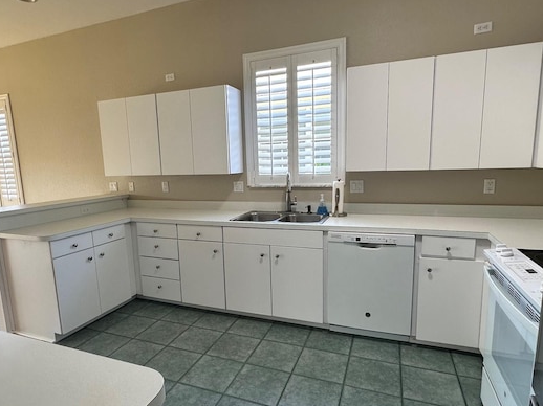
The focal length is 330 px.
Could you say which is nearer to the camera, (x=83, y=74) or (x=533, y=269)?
(x=533, y=269)

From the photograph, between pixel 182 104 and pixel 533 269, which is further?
pixel 182 104

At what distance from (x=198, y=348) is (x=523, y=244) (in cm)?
219

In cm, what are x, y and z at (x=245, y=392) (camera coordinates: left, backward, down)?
(16, -199, 116)

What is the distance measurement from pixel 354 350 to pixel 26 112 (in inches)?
195

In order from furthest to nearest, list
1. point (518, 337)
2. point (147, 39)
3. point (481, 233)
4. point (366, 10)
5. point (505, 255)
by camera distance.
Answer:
point (147, 39) > point (366, 10) > point (481, 233) > point (505, 255) > point (518, 337)

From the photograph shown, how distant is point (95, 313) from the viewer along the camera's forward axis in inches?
110

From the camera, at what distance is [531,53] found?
222cm

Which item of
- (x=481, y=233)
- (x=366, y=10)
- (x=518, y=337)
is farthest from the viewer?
(x=366, y=10)

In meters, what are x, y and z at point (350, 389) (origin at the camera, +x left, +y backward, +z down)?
(-0.48, -2.02, 1.14)

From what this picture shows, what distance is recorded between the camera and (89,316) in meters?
2.73

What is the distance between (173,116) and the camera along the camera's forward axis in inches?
125

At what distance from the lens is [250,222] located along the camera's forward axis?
2738 mm

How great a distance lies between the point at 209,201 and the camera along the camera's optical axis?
3.53 metres

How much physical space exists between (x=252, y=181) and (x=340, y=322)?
5.07 ft

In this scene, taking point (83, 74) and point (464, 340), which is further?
point (83, 74)

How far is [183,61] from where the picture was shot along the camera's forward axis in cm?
346

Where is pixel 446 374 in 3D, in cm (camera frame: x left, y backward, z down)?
(-112, -216, 110)

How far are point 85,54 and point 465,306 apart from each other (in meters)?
4.60

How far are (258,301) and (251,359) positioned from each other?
0.56m

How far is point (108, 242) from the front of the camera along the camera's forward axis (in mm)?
2926

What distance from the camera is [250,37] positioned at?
10.4 ft

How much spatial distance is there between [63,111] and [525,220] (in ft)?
16.3
